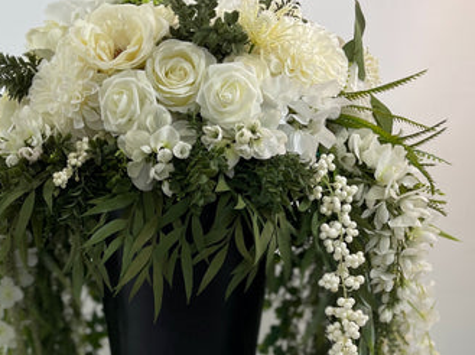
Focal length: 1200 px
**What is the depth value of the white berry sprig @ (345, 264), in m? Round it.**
about 1.30 m

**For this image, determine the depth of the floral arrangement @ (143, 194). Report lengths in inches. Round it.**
about 52 in

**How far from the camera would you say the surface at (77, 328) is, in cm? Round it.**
about 171 cm

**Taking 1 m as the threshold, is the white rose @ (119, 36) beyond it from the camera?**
yes

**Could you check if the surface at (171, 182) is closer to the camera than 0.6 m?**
no

